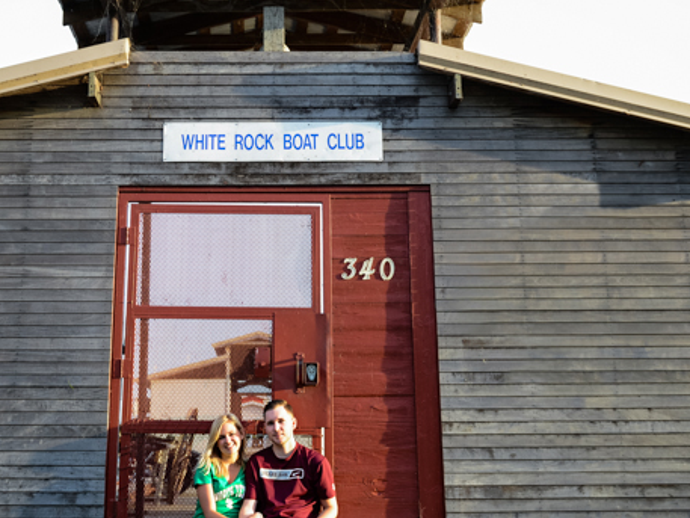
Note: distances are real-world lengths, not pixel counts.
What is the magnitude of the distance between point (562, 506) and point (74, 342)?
156 inches

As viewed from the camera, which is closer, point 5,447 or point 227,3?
point 5,447

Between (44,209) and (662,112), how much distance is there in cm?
506

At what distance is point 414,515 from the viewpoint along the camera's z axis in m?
6.46

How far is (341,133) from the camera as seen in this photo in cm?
678

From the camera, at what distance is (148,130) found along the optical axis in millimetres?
6647

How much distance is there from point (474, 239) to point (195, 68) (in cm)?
274

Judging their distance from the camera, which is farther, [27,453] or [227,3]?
[227,3]

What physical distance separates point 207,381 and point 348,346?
3.79 ft

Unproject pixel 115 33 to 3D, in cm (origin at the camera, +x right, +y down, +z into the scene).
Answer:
(-199, -196, 687)

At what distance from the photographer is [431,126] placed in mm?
6932

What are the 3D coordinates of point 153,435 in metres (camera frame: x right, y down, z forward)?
(-1.49, 1.37, 6.32)

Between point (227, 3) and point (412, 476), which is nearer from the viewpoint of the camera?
point (412, 476)

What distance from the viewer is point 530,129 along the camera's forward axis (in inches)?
278

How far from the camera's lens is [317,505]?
551cm

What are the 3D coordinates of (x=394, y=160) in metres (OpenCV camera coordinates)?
(0.41, -0.82, 6.83)

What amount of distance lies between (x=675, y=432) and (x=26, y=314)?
5179 mm

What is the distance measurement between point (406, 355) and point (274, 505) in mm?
1792

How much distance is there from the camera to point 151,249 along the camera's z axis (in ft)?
21.4

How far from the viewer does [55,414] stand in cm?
619

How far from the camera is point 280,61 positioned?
6859 mm
